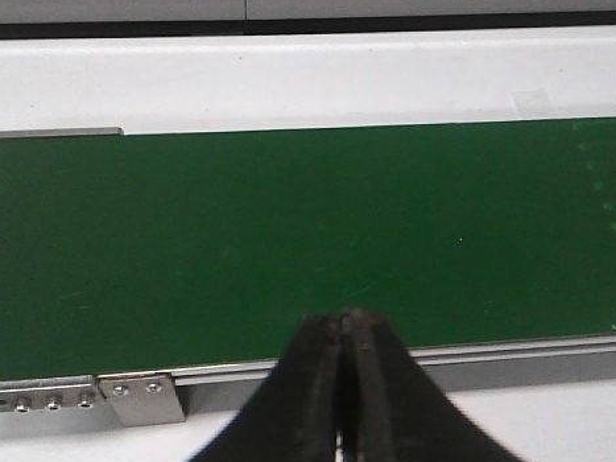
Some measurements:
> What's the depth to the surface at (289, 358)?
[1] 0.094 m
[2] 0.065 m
1
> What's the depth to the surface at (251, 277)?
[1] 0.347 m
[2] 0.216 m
1
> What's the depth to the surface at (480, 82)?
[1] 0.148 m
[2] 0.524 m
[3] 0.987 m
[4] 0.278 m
2
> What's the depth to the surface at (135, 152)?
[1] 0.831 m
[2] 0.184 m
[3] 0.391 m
3
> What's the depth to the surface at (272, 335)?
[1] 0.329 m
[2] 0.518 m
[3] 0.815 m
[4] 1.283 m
1
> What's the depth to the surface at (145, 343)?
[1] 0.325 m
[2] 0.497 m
1
